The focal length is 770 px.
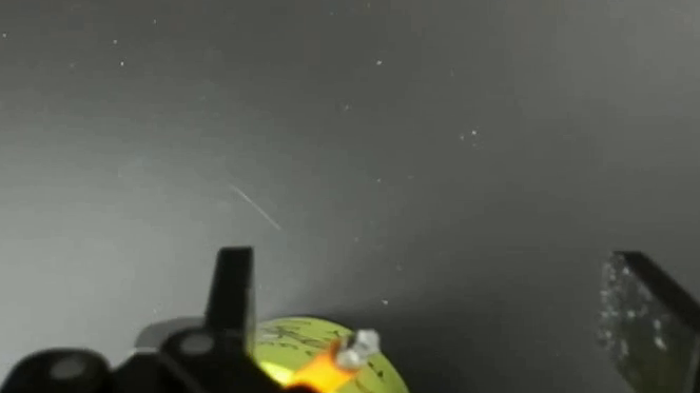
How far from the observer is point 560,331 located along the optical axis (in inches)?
10.65

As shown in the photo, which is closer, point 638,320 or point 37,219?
point 638,320

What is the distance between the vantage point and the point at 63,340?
0.287m

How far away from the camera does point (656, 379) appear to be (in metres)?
0.146

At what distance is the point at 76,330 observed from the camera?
11.29 inches

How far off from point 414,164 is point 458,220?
25 mm

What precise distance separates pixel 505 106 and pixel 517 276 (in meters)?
0.059

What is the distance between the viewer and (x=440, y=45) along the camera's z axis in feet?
0.912

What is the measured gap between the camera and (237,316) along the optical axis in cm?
13.0

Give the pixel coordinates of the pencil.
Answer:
(328,371)

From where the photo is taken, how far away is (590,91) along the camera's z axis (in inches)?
10.73

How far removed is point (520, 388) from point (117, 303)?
149 millimetres

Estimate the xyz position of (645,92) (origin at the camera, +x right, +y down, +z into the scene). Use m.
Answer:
(0.100, -0.035, 0.271)

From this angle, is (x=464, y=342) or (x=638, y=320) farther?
(x=464, y=342)

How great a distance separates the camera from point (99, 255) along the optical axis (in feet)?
0.941

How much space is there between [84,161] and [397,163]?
119 millimetres

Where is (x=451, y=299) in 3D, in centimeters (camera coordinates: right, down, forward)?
(3.5, 3.6, 27.4)
